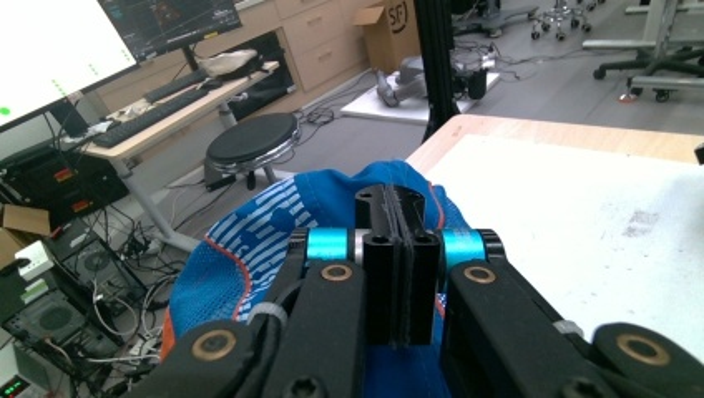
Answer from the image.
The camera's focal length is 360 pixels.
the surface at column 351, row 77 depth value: 3.16 m.
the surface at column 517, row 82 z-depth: 2.30 m.
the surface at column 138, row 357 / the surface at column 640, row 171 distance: 1.49 m.
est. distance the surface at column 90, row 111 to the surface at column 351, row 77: 2.13 m.
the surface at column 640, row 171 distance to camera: 0.49 m.
